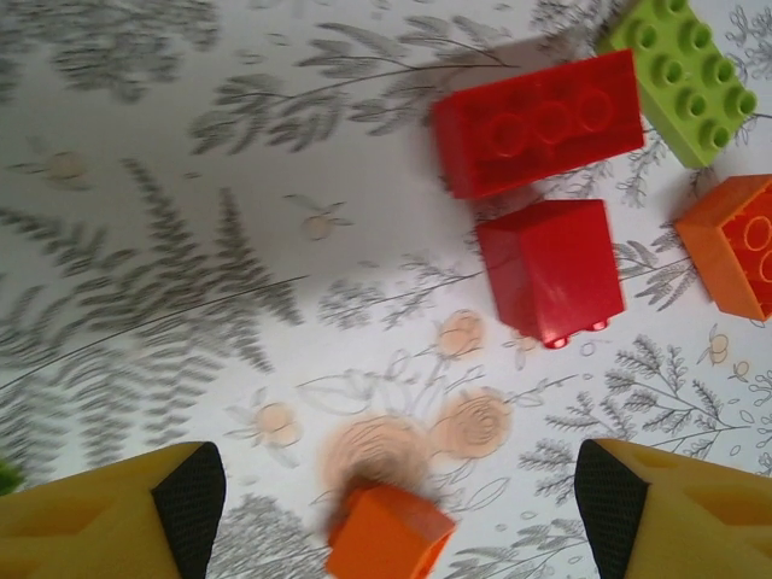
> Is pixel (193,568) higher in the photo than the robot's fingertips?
no
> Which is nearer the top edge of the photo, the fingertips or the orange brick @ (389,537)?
the fingertips
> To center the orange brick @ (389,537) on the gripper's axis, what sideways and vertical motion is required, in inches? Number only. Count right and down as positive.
(-0.1, 2.8)
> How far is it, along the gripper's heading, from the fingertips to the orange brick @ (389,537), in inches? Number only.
1.4
